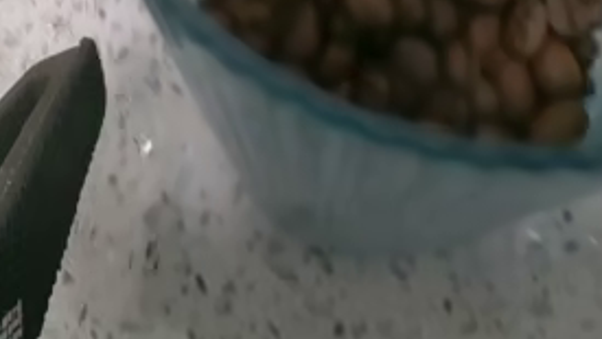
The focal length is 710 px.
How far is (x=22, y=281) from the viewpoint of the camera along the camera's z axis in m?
0.093

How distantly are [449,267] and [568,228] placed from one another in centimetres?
3.0

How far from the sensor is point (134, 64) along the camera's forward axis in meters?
0.173

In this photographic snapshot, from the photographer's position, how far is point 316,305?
160mm

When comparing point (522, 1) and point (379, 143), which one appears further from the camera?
point (522, 1)

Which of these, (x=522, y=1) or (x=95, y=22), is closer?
(x=522, y=1)

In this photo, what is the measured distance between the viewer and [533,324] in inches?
6.30

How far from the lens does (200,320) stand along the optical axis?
0.158m

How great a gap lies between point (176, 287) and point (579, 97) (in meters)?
0.093

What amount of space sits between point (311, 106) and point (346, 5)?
5.7 cm

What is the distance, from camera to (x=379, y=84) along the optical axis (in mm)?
117

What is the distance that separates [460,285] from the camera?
0.162 meters

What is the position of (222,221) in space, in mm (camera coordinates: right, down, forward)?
(-18, 12, 164)

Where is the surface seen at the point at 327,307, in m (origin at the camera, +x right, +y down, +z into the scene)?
(0.006, 0.030, 0.160)

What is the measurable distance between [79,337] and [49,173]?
68 millimetres

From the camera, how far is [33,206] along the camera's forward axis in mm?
94

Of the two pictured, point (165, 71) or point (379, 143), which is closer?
point (379, 143)
